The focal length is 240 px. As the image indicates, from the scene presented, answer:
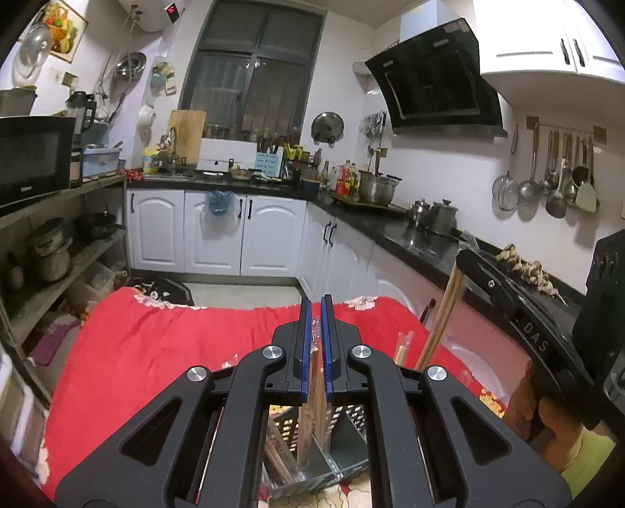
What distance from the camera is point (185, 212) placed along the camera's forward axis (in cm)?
138.6

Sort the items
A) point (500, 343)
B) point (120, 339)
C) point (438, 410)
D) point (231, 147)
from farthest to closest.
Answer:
1. point (231, 147)
2. point (500, 343)
3. point (120, 339)
4. point (438, 410)

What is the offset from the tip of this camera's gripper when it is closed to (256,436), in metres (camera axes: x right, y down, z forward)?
(-0.014, 0.013, -0.084)

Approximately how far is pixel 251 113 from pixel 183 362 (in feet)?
6.898

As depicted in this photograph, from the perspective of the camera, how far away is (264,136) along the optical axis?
1918mm

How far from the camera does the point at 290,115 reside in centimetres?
195.8

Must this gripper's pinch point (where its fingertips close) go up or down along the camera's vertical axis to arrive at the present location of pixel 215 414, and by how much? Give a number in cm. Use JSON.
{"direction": "down", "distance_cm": 1.9}

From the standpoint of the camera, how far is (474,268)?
150mm

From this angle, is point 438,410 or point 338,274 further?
point 338,274

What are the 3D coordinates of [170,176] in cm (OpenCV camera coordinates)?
(-101.8, -52.1, 146.6)

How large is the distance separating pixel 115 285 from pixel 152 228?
47.6cm

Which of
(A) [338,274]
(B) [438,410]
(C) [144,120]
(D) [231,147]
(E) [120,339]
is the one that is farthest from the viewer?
(D) [231,147]

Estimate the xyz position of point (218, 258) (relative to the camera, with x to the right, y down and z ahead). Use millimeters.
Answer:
(-649, 70, 1584)

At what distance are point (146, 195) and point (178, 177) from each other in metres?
0.292

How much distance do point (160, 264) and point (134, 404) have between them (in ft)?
4.828

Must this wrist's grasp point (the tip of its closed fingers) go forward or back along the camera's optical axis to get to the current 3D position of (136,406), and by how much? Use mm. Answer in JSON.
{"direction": "forward", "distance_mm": 92}

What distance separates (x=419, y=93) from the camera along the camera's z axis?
1081mm

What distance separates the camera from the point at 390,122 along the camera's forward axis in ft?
5.389

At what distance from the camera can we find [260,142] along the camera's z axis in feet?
6.262

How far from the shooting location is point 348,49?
68.74 inches

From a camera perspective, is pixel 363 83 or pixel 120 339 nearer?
pixel 120 339

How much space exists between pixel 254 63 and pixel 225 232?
1.620 metres

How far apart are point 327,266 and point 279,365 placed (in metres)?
1.241

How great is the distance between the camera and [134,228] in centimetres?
129.4

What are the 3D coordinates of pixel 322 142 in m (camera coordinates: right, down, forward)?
(0.096, -0.960, 2.029)

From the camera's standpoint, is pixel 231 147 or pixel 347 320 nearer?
pixel 347 320

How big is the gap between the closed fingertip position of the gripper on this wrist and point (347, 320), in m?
0.455
